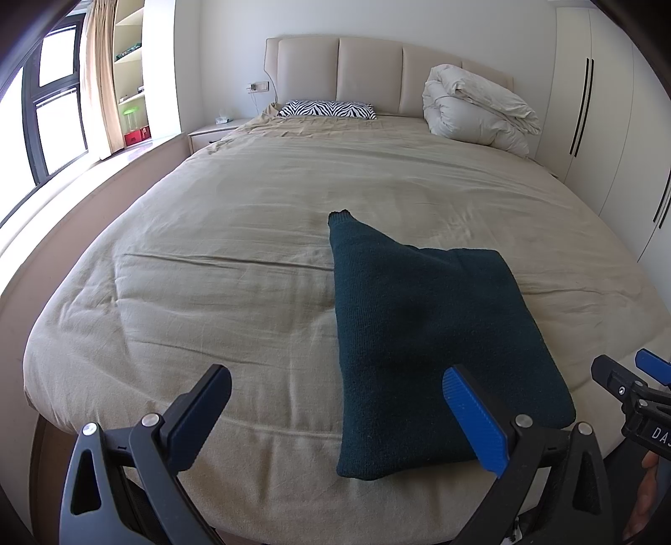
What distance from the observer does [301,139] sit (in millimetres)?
858

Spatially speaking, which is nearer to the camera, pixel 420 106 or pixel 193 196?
pixel 193 196

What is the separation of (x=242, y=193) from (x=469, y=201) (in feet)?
1.736

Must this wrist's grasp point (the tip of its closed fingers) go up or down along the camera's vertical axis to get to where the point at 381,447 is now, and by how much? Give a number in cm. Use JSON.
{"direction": "down", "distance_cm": 6.9}

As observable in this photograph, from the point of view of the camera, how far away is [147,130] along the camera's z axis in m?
1.540

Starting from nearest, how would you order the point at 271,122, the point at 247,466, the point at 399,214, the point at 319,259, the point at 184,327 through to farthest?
the point at 247,466, the point at 184,327, the point at 319,259, the point at 399,214, the point at 271,122

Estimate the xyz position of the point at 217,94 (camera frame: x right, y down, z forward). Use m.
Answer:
(-1.059, -1.715, 1.607)

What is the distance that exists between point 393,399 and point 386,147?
908 mm

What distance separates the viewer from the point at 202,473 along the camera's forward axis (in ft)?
0.487

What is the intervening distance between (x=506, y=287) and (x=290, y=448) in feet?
0.952

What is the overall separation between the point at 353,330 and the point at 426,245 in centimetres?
25.5

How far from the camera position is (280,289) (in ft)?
0.987

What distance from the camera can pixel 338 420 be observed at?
7.77 inches

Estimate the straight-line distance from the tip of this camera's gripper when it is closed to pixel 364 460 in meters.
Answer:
0.079

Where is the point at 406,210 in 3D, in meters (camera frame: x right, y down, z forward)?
(0.136, -0.151, 0.473)

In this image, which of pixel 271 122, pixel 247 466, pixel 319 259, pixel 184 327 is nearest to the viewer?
pixel 247 466

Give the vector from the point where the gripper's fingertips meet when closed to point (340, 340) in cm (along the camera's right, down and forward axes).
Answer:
(0.4, 0.8, 7.3)

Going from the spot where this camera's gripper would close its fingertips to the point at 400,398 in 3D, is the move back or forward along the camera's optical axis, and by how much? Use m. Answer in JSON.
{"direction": "forward", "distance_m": 0.035}

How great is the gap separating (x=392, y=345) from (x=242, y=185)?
0.509m

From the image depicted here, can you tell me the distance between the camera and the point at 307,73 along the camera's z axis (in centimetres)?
137.5

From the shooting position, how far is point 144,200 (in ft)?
1.643

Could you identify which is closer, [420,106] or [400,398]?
[400,398]

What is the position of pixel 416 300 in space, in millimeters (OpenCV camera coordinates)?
(75, 12, 233)

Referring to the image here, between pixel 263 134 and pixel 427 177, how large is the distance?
2.496ft

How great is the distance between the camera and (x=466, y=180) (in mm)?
663

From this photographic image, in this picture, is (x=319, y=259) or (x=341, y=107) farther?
(x=341, y=107)

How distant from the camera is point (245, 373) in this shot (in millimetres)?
221
